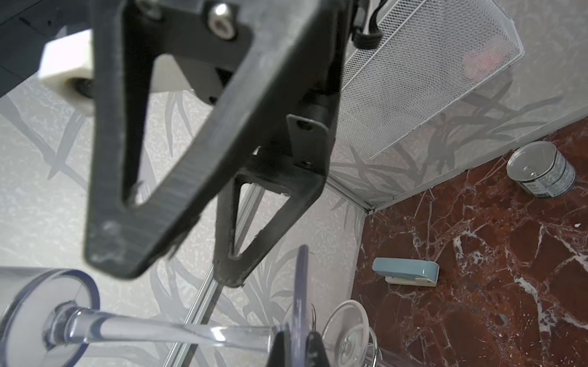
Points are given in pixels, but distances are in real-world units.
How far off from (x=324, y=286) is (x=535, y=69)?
27.00 inches

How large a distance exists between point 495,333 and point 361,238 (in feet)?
1.551

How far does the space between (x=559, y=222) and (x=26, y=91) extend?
1071 mm

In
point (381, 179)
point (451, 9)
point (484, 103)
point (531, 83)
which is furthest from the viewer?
point (381, 179)

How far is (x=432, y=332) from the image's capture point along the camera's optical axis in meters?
0.532

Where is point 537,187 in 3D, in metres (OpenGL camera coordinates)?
(0.413, -0.006, -0.460)

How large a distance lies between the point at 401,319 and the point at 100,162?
2.221 ft

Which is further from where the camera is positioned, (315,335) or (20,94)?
(20,94)

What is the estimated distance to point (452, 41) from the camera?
47.5 centimetres

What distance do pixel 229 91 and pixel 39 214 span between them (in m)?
0.706

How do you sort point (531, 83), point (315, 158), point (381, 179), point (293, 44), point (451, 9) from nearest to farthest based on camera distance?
1. point (293, 44)
2. point (315, 158)
3. point (451, 9)
4. point (531, 83)
5. point (381, 179)

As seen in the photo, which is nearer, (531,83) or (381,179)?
(531,83)

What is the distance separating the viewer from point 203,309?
1.996 feet

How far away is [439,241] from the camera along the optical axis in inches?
24.81

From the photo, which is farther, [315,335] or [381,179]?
[381,179]

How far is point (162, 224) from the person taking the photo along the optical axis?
6.6 cm

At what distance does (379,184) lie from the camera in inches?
35.99

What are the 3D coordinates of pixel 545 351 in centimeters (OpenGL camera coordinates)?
(35.4, -22.0, -37.7)

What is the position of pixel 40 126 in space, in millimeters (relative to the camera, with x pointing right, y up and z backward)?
(-550, 115, -621)

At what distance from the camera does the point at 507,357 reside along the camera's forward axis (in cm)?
41.1

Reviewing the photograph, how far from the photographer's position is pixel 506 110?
608mm

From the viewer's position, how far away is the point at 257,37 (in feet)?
0.211

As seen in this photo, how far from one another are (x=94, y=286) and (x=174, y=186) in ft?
0.306
